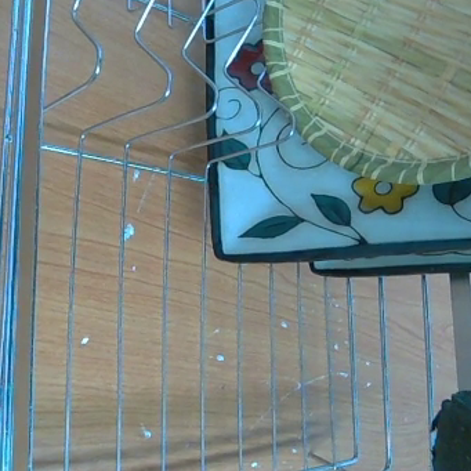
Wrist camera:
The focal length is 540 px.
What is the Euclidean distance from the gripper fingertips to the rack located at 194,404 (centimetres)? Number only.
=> 26.8
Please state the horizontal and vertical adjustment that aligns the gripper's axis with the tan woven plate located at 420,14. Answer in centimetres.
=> 12.6 right, 5.6 up
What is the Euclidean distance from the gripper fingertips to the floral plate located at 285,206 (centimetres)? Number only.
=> 24.2
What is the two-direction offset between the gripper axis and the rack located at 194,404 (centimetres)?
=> 0.9 right, 17.8 down
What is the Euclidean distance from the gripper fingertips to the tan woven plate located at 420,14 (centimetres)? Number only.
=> 27.4
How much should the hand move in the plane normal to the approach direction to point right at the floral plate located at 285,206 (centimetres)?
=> 6.2 right, 5.1 down
